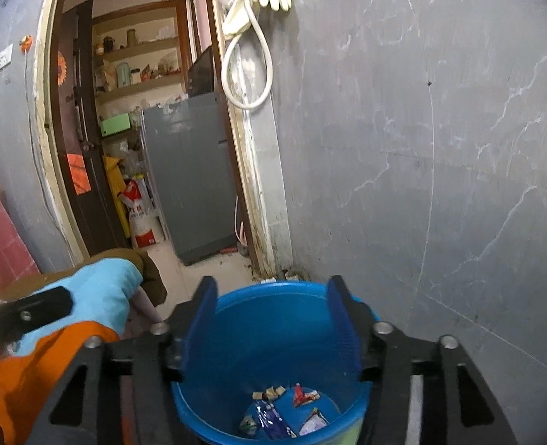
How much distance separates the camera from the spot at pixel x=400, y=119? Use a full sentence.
The distance between the lens and the spot at pixel x=400, y=119 is 38.5 centimetres.
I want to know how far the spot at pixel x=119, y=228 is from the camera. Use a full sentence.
From where the picture was taken, the spot at pixel x=119, y=228 is about 137.5 centimetres away.
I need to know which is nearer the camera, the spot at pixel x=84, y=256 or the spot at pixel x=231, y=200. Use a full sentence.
In this photo, of the spot at pixel x=84, y=256 and the spot at pixel x=231, y=200, the one closer to the camera is the spot at pixel x=84, y=256.
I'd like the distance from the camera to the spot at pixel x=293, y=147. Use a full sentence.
The scene depth at the spot at pixel x=293, y=147 is 76.6 centimetres.
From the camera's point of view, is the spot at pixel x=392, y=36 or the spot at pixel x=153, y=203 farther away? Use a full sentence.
Comparing the spot at pixel x=392, y=36 and the spot at pixel x=153, y=203, the more distant object is the spot at pixel x=153, y=203.
